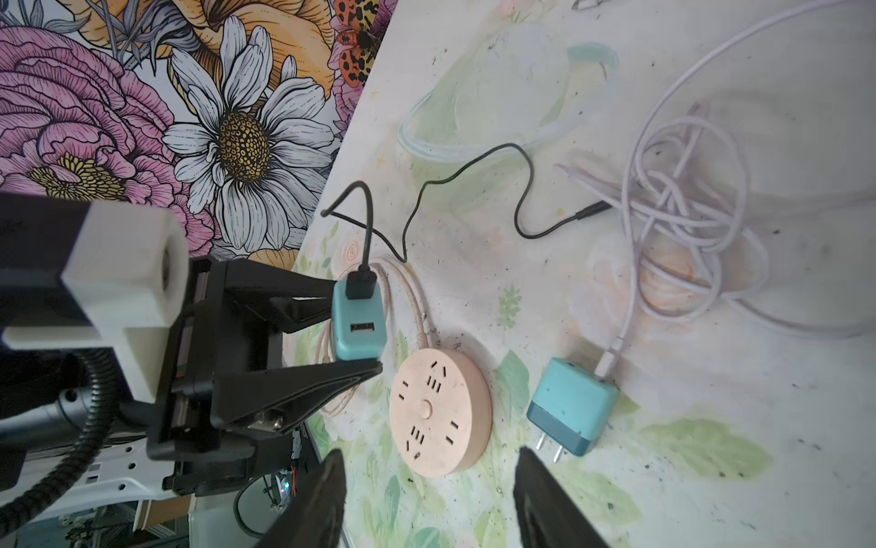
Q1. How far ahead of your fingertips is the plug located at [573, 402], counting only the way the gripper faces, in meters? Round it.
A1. About 0.08 meters, forward only.

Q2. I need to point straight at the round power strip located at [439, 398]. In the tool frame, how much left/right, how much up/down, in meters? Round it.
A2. Shift 0.01 meters to the right and 0.11 meters down.

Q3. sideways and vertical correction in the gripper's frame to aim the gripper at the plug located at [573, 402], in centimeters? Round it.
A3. To center the plug located at [573, 402] on the tool axis, the gripper moves 9 centimeters to the right and 6 centimeters down.

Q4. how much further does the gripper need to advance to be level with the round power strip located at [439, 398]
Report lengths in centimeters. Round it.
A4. 13 centimeters ahead.

